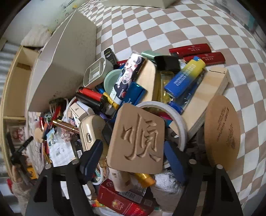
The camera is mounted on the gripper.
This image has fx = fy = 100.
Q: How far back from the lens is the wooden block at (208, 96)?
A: 10.3 centimeters
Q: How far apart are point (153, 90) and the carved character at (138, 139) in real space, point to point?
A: 6.9 centimeters
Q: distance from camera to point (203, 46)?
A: 11.9 centimeters
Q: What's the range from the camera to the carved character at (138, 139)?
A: 10.9 centimeters
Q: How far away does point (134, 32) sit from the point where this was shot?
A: 18.6 centimeters
